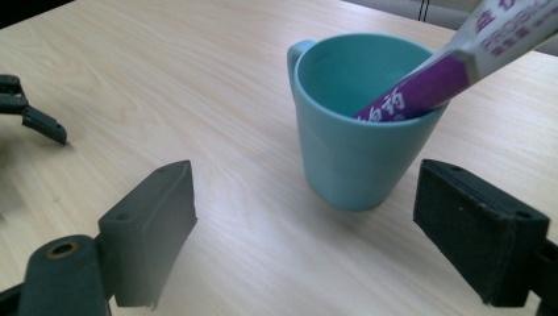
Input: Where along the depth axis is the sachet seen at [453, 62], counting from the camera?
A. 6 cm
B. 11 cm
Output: B
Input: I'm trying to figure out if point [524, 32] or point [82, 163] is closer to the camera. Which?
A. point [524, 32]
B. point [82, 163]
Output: A
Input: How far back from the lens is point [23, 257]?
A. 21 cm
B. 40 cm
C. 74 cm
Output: A
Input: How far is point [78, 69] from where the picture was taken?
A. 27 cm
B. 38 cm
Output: B
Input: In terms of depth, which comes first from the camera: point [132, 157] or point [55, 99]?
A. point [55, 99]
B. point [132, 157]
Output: B
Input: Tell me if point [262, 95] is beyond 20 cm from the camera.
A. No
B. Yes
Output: B
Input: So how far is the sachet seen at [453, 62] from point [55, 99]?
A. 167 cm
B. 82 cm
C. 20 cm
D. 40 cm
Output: D
